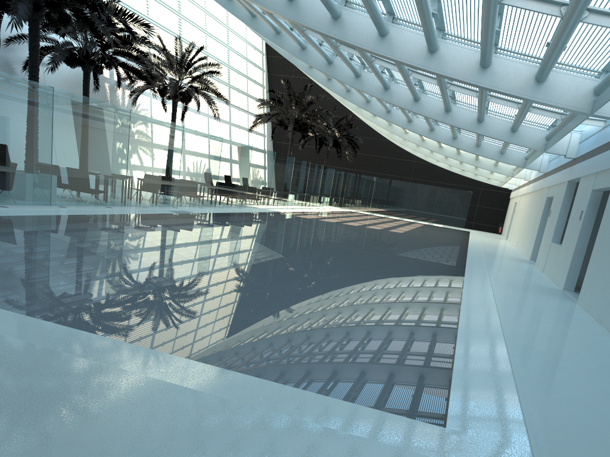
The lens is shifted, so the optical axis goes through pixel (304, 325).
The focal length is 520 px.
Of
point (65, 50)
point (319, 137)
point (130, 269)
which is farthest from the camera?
point (319, 137)

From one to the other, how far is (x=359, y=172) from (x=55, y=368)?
39.2m

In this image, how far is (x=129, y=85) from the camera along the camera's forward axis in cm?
2215

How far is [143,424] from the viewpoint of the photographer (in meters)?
2.95

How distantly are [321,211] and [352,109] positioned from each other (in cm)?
610

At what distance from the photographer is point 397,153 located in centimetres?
3915

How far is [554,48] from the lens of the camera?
705 cm

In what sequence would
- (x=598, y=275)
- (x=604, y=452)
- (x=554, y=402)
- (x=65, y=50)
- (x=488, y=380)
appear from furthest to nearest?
(x=65, y=50)
(x=598, y=275)
(x=488, y=380)
(x=554, y=402)
(x=604, y=452)

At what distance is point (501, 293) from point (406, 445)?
758 centimetres

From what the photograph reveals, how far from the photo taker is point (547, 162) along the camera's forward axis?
19.7 m

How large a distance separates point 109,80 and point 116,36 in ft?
43.5

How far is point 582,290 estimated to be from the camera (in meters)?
10.1

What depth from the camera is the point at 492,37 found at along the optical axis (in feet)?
24.7

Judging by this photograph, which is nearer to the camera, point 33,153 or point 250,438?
point 250,438

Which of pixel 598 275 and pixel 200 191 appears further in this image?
pixel 200 191

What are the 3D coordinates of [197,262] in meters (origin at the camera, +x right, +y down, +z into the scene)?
(-1.75, -1.02, 8.43)

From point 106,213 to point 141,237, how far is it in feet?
11.8

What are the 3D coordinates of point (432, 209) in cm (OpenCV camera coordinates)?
(930, -844, 3798)

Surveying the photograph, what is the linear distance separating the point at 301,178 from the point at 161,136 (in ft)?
46.9

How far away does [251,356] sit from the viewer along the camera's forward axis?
446 cm

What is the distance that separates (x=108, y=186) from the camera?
14.2m

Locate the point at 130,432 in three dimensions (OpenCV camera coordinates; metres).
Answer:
(-0.95, 0.59, 2.84)

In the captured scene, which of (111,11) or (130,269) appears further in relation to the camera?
(111,11)
